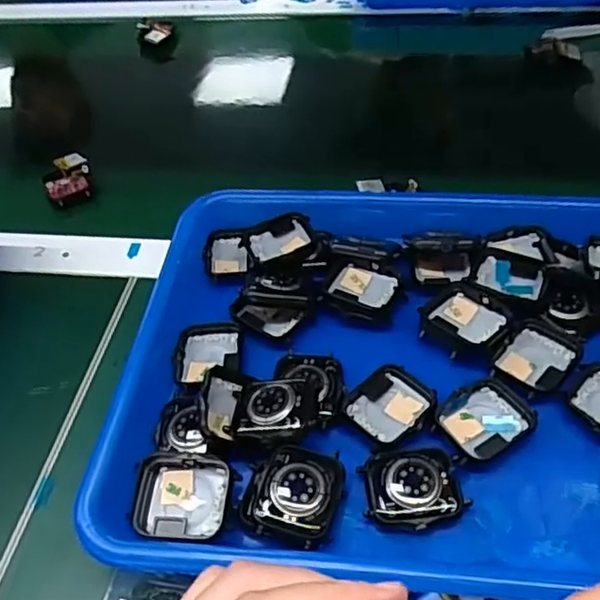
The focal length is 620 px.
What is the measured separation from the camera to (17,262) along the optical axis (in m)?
0.450

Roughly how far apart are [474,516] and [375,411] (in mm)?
69

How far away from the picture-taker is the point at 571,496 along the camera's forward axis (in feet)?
0.938

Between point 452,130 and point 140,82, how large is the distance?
32.41 inches

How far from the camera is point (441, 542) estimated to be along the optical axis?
0.903 ft

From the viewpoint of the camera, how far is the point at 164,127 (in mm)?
1623

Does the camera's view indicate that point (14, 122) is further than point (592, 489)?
Yes

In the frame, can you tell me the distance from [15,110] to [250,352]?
1.342 meters

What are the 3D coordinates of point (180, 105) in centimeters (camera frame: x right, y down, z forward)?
(-30.9, -50.3, 161.7)

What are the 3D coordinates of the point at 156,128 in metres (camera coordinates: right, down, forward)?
(-0.372, -0.446, 1.623)

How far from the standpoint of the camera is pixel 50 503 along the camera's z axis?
320 mm

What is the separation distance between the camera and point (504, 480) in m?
0.293

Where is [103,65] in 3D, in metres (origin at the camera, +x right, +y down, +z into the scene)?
(-0.475, -0.568, 1.513)

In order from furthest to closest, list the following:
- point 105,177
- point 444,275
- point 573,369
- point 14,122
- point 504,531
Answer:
point 105,177 > point 14,122 > point 444,275 > point 573,369 > point 504,531

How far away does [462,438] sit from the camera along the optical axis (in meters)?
0.305

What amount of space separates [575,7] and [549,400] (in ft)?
1.745

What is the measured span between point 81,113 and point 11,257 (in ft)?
4.004

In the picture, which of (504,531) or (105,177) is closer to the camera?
(504,531)

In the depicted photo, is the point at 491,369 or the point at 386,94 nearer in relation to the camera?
the point at 491,369

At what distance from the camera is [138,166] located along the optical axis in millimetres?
1650

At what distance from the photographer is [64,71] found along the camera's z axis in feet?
4.818

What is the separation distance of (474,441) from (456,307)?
80mm

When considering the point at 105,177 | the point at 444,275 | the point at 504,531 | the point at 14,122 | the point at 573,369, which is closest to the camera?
the point at 504,531
